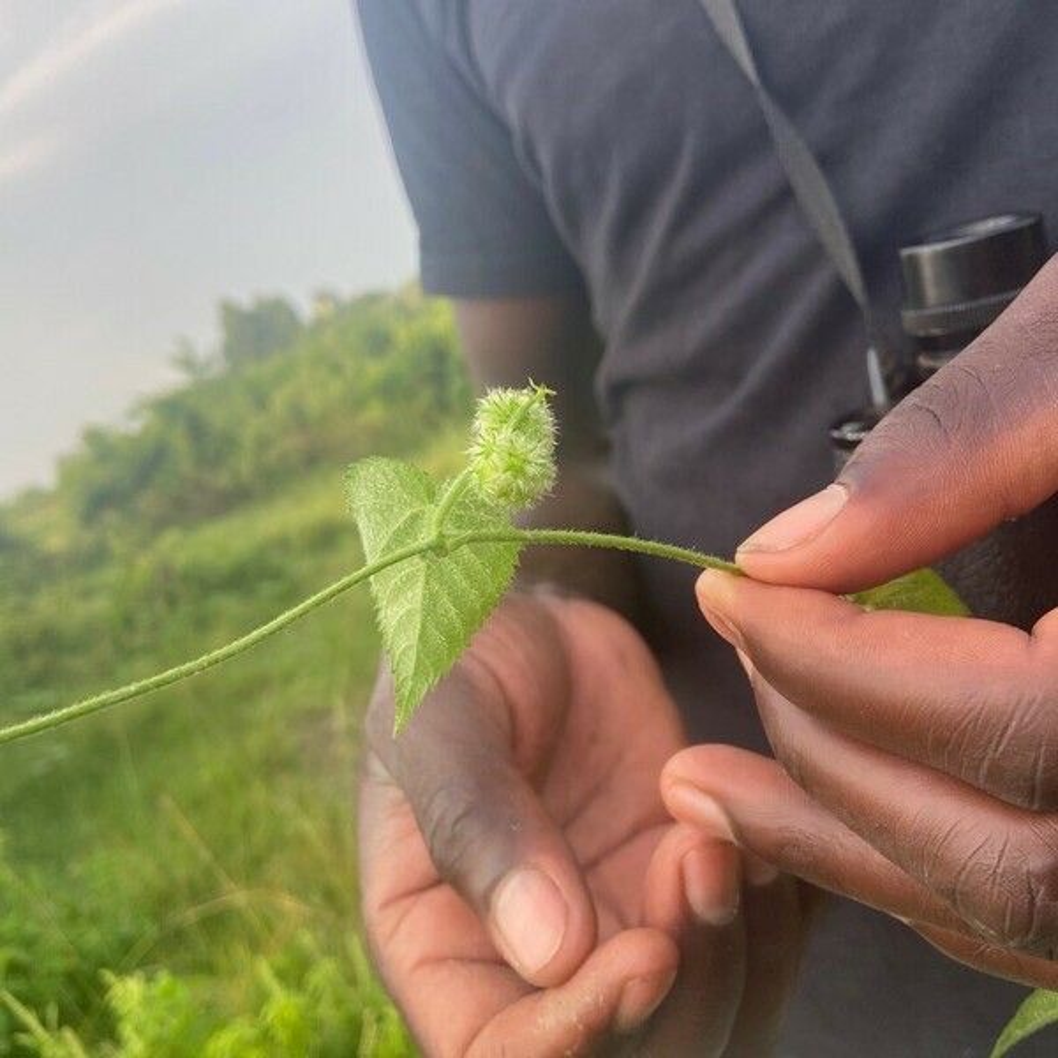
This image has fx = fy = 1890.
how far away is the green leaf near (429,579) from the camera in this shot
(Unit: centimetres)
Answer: The camera sees the green leaf near (429,579) at a depth of 32.7 centimetres.
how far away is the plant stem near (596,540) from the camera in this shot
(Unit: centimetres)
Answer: The camera sees the plant stem near (596,540) at a depth of 33.1 centimetres.
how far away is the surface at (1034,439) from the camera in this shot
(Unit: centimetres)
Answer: The camera sees the surface at (1034,439) at a depth of 33.2 centimetres.
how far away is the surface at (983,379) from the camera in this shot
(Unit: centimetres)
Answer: The camera sees the surface at (983,379) at a depth of 33.5 centimetres.
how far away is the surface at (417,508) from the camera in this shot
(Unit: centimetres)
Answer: The camera sees the surface at (417,508) at a depth of 33.4 centimetres.
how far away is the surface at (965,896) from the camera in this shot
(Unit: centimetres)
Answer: The camera sees the surface at (965,896) at a depth of 36.0 centimetres.
